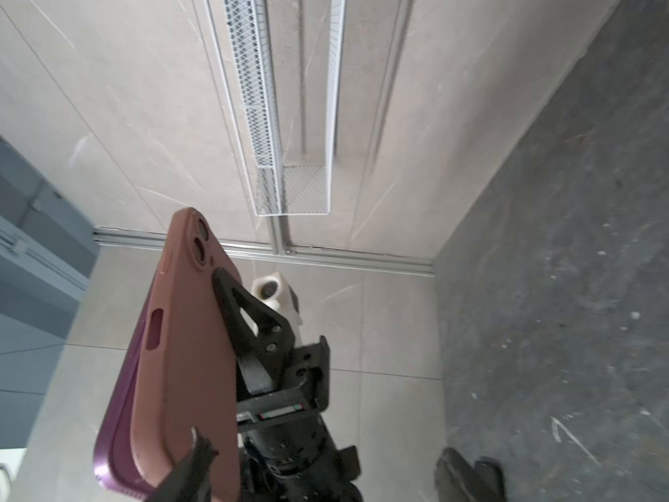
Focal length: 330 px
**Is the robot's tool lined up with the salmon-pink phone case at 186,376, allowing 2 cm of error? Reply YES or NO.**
NO

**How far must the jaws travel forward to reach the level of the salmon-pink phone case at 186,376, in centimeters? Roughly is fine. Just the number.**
5

